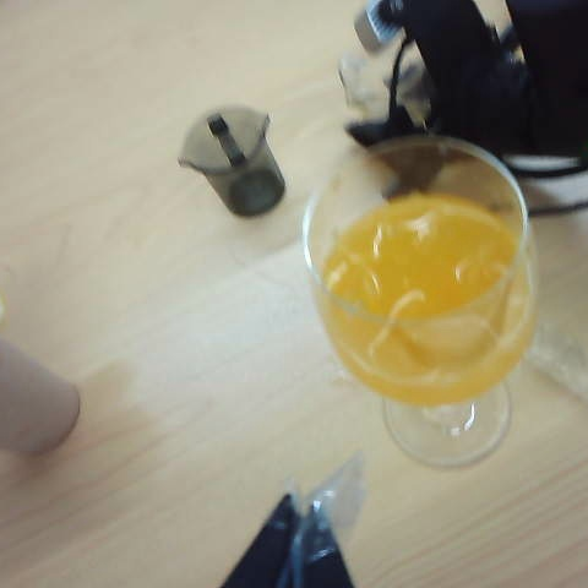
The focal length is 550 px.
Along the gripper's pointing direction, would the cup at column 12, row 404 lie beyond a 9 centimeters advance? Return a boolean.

true

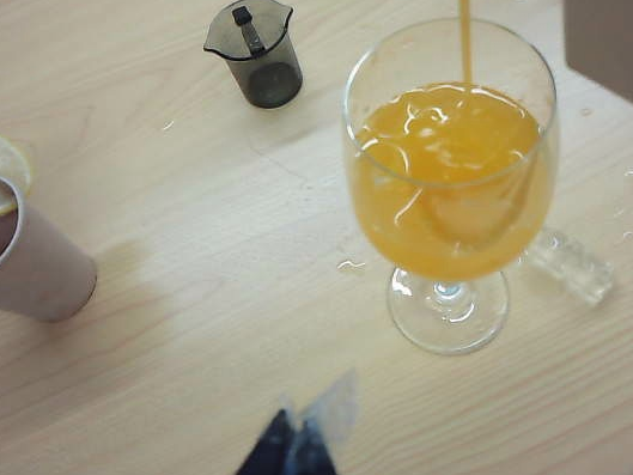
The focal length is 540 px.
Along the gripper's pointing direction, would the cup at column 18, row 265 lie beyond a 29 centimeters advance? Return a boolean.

false

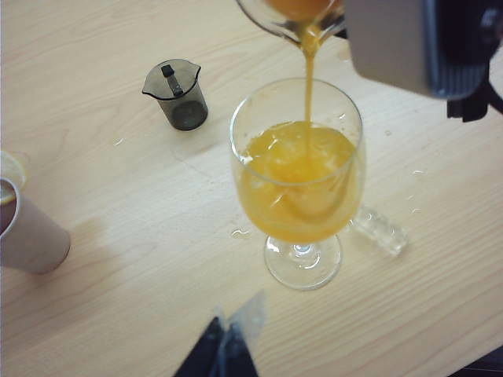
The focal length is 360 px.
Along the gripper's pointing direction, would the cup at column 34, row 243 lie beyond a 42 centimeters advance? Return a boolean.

false

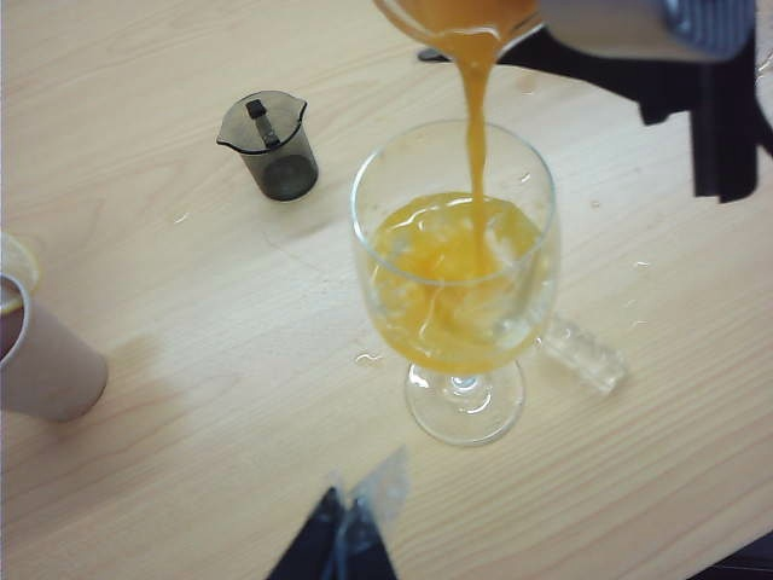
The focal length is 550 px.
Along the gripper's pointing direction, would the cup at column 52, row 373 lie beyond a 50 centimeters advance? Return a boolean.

false

